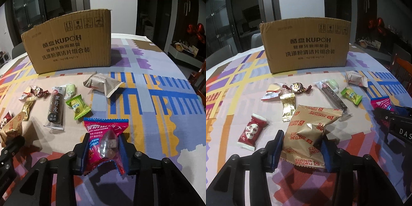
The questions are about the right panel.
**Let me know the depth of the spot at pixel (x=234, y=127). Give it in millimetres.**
150 millimetres

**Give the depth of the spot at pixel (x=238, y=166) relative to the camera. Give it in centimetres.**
4.8 centimetres

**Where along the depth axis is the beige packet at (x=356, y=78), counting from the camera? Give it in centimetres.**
21.0 centimetres

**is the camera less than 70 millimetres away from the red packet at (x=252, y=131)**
no

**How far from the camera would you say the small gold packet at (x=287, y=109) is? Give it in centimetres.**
17.1 centimetres

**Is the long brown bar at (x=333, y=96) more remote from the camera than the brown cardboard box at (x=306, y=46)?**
no

